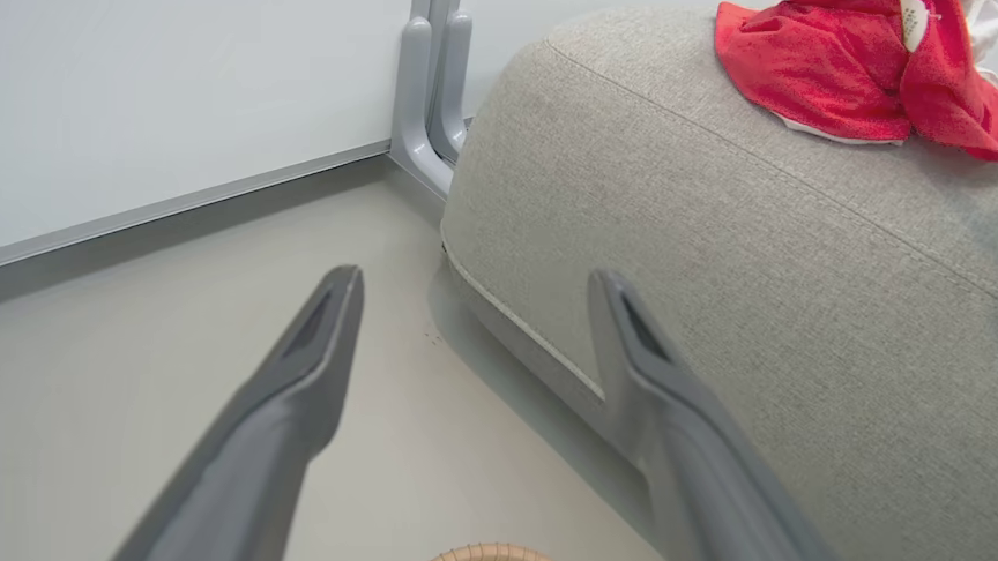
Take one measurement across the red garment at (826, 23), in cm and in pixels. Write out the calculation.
Physical size ~ 14.0 cm
Endpoints: (715, 35), (962, 10)
Apparent size = sqrt((962 - 715)**2 + (35 - 10)**2) = 248 px
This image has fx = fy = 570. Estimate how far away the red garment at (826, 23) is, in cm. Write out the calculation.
Depth = focal length * physical size / apparent size = 570 * 14.0 / 248 = 32.2 cm
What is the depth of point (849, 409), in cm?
30.1
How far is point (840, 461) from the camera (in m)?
0.310
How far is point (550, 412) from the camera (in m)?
0.530
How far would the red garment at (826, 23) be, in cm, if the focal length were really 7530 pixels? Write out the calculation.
Depth = focal length * physical size / apparent size = 7530 * 14.0 / 248 = 425.1 cm
